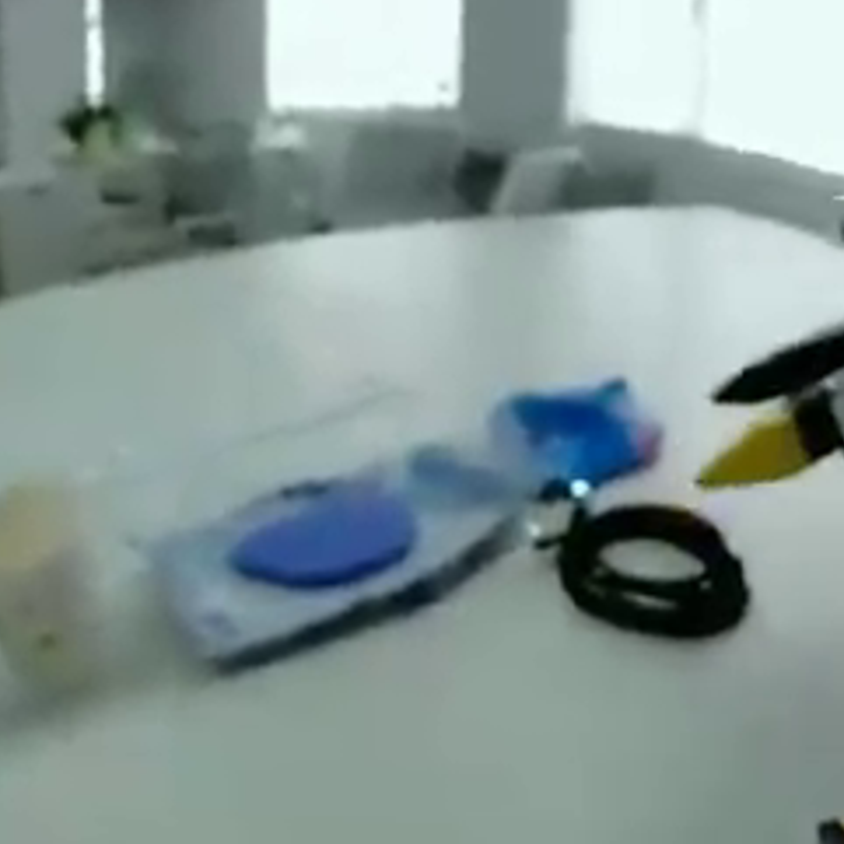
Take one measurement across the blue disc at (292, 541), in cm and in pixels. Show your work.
True size ≈ 10.3 cm
Opposite edges: (228, 555), (410, 518)
Size in pixels = √((410 - 228)² + (555 - 518)²) = 186 px
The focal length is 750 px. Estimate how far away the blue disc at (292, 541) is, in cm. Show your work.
Depth = focal length · true size / size in pixels = 750 · 10.3 / 186 = 41.5 cm
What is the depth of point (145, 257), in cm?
269.7
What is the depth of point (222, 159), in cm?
270.1
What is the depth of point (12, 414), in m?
0.571
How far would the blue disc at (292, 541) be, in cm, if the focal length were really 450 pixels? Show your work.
Depth = focal length · true size / size in pixels = 450 · 10.3 / 186 = 24.9 cm
